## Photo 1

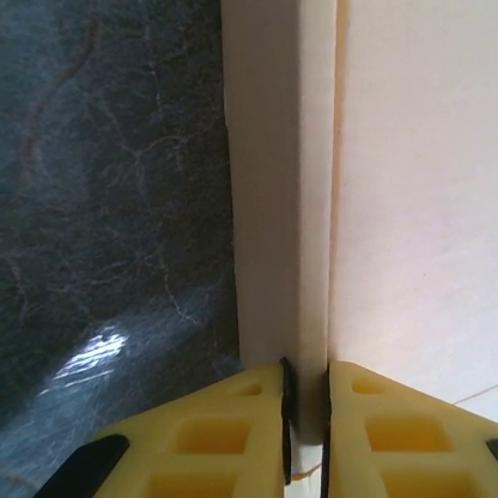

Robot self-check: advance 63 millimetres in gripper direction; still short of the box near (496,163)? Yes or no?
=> no
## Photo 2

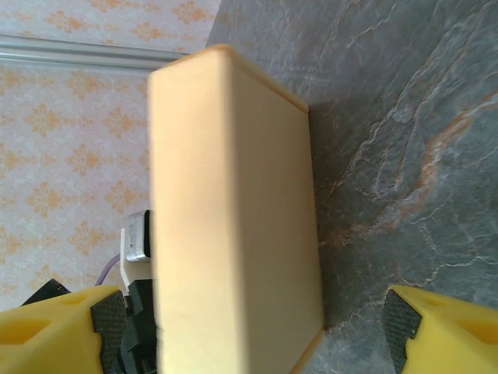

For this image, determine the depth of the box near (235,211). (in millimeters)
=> Approximately 129 millimetres.
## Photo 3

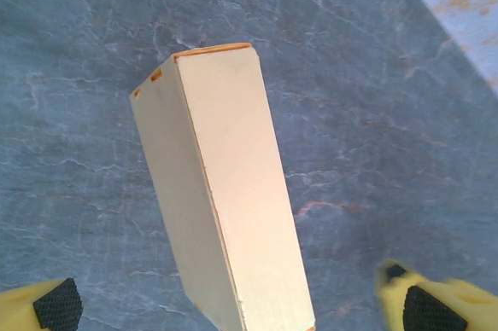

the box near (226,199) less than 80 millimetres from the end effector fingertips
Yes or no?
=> yes
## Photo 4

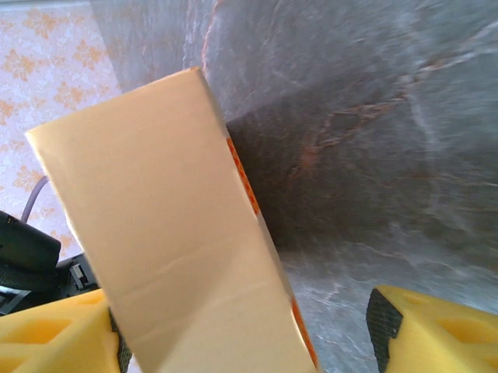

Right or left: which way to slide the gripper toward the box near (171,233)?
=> Left!
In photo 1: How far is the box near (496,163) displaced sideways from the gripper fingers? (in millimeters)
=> Maybe 43 millimetres to the right.
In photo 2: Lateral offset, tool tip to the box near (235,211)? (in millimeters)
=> For the box near (235,211): 8 millimetres to the left.
